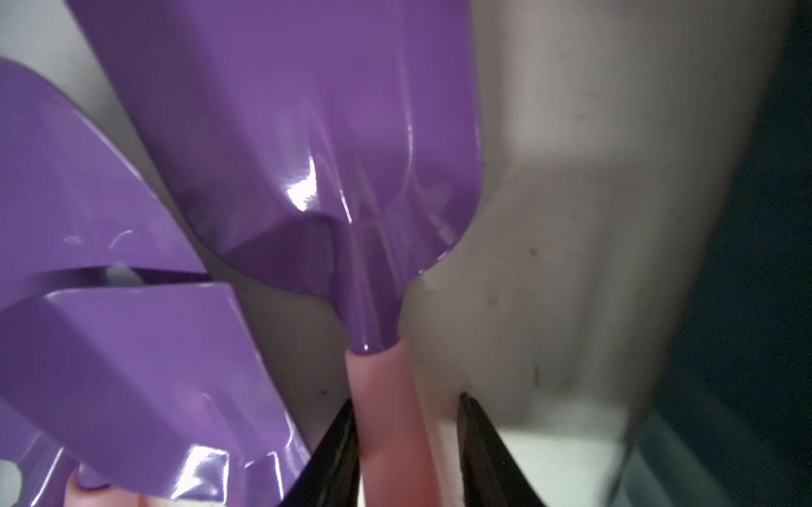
> How far left or right should I steer the arm to line up with the purple shovel at (308,131)? (Unit: inches) Number only. Use signs: + is right.
-0.9
> How far does the camera sit from the purple shovel at (308,131)? (Unit: inches) Number only.
2.5
